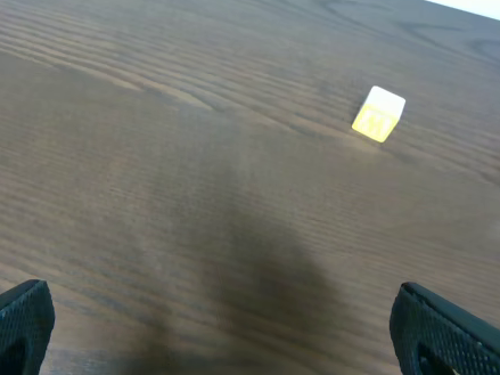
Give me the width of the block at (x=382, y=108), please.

30 millimetres

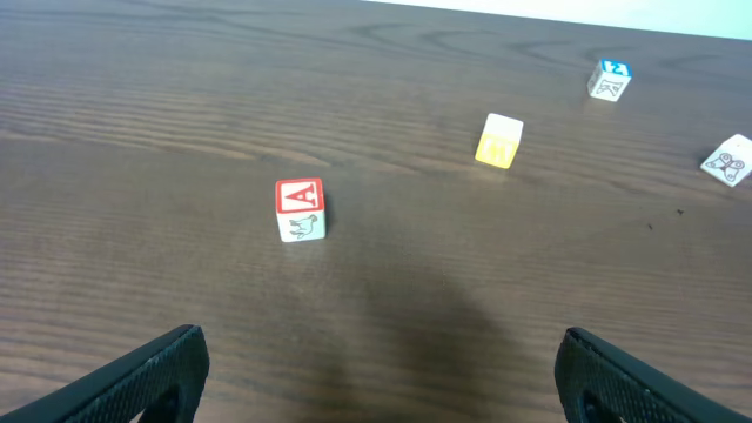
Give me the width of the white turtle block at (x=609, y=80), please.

35 millimetres

